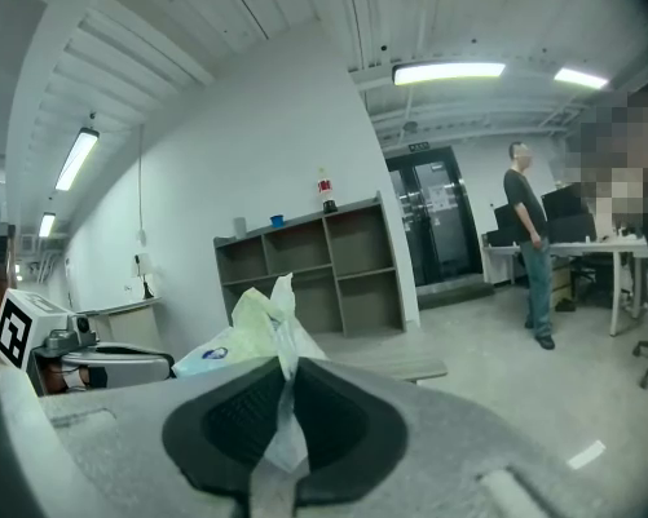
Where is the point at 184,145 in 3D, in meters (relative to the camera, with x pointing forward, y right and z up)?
(1.168, -1.071, 0.917)

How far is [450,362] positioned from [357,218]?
5.109 feet

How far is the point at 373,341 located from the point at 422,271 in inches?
122.70

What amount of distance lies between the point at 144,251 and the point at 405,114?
3.36 metres

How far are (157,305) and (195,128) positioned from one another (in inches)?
59.44

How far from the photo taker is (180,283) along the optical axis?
119.9 cm

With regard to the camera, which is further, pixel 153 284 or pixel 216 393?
pixel 153 284

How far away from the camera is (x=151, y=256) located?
4.172ft

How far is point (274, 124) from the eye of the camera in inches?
39.74

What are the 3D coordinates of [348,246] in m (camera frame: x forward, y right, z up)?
(0.957, 0.120, 0.063)

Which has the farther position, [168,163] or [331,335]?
[168,163]

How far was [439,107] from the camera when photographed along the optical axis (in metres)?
2.10

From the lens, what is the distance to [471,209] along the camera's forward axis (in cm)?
319.1

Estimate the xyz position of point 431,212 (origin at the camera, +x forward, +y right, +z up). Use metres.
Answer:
(3.402, 1.980, 0.839)

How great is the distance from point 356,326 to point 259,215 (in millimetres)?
794

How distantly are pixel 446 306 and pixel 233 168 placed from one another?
3.50 meters

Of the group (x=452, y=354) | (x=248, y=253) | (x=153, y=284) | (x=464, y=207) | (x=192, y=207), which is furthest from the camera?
(x=464, y=207)

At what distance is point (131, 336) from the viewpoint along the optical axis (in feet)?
2.63

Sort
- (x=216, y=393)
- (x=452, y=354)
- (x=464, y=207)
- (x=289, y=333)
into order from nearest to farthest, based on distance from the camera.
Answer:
(x=216, y=393) < (x=289, y=333) < (x=452, y=354) < (x=464, y=207)

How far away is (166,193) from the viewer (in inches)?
47.91

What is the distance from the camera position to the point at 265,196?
3.390 ft

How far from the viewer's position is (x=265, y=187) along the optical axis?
3.384 ft

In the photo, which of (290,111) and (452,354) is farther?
(452,354)
